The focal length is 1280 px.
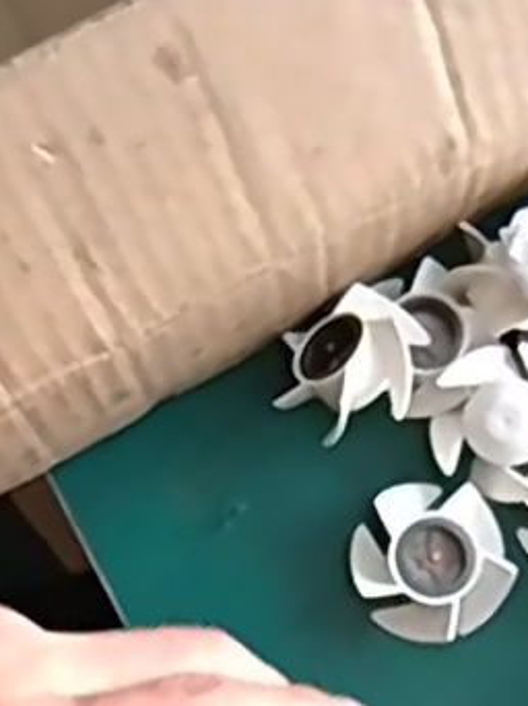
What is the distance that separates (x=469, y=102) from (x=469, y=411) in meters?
0.091

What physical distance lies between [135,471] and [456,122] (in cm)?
13.8

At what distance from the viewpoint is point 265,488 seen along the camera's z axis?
0.378 m

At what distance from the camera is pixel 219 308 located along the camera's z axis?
1.108ft

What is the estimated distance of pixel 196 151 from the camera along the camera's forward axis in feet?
1.016

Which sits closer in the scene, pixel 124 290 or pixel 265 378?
pixel 124 290

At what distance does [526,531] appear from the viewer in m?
0.375

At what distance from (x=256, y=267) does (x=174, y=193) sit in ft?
0.104

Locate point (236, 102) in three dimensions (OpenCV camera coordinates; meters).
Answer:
(-0.007, -0.060, 0.306)

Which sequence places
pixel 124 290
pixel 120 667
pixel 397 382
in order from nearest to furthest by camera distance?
1. pixel 120 667
2. pixel 124 290
3. pixel 397 382

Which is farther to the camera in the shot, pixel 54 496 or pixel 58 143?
pixel 54 496

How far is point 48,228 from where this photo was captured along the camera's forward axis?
12.02 inches

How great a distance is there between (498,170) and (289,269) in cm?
6.8

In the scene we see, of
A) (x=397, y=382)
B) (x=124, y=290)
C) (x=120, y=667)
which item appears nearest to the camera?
(x=120, y=667)

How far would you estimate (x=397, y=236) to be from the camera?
0.358m

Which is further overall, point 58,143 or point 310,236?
point 310,236

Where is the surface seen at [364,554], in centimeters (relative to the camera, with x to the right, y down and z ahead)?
(2.9, 5.9, 37.4)

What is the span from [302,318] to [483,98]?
0.282 ft

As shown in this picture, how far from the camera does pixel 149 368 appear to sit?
13.66 inches

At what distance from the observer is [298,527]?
0.378 metres

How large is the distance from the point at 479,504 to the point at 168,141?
143mm

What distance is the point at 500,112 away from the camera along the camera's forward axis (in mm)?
336

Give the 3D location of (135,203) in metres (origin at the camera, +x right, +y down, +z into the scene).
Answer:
(-0.031, -0.036, 0.311)
